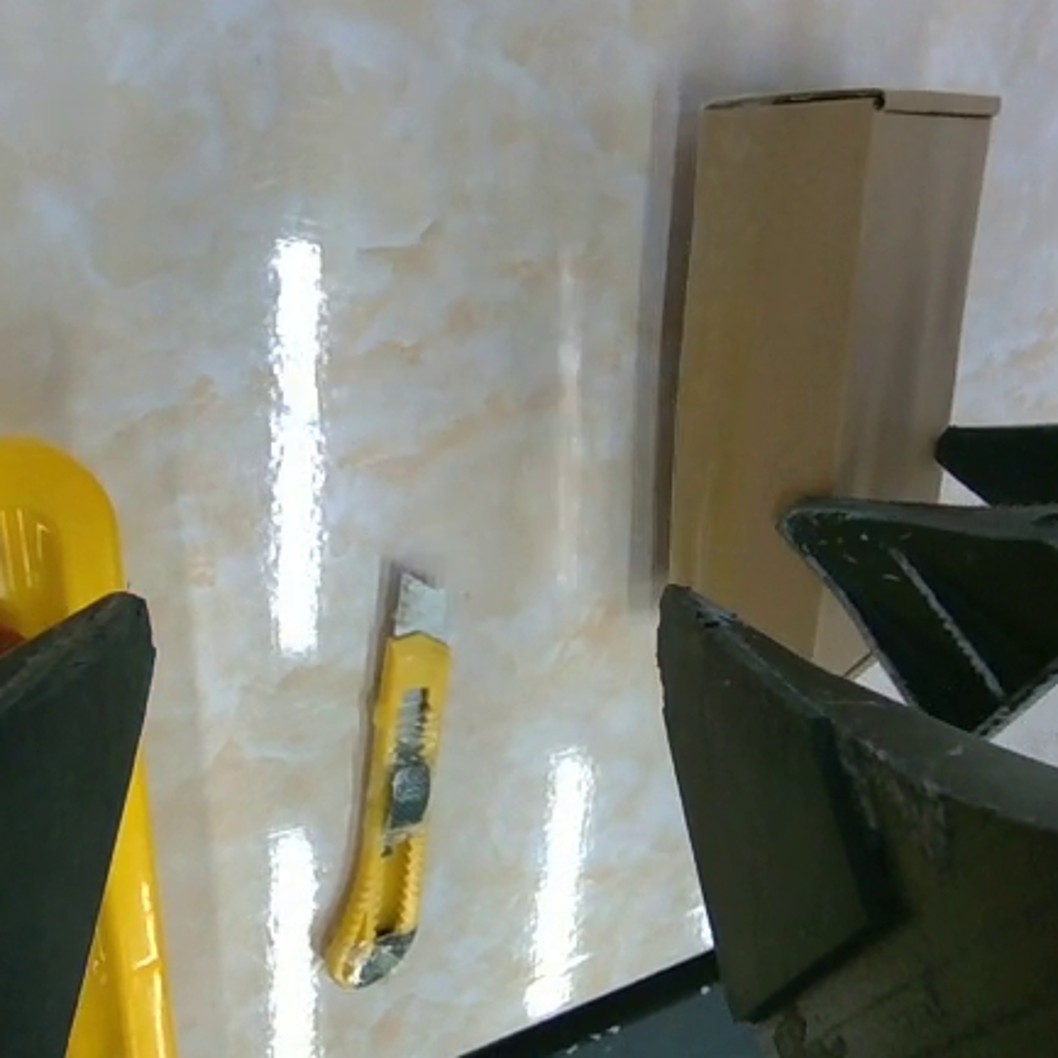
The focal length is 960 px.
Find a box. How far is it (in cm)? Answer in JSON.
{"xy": [834, 196], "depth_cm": 26.5}
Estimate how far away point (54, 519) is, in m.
0.18
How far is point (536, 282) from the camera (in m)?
0.29
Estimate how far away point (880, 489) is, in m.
0.30
